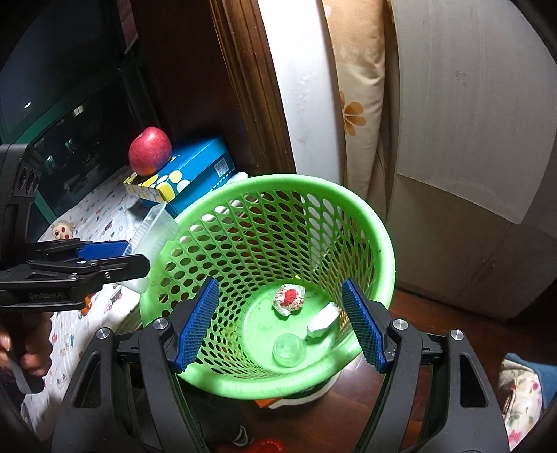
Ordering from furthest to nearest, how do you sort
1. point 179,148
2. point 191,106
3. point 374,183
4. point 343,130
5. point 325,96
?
point 374,183
point 343,130
point 325,96
point 179,148
point 191,106

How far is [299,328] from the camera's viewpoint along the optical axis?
373 mm

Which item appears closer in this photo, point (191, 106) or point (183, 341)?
point (183, 341)

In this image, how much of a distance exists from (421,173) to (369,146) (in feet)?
0.61

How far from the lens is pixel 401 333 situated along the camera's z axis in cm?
6.6

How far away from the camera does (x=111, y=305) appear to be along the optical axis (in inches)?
9.92

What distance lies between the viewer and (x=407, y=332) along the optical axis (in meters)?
0.07

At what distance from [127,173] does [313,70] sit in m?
0.77

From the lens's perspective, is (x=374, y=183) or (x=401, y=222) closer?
(x=401, y=222)

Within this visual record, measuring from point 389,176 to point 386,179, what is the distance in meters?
0.02

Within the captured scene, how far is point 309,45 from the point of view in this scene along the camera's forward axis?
1.247 feet

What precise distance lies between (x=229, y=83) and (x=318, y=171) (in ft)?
1.22

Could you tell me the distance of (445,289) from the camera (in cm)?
56.0

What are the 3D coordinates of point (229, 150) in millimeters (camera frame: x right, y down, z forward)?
(-97, -143, 386)

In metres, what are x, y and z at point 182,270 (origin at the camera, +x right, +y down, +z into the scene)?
(-0.134, 0.062, 0.269)

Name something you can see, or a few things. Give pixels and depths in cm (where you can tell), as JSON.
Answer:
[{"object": "white foam block", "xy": [323, 321], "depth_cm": 31.8}, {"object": "small clear round lid", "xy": [287, 347]}]

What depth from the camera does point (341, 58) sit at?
1.278 feet

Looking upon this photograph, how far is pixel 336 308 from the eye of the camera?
0.33 meters
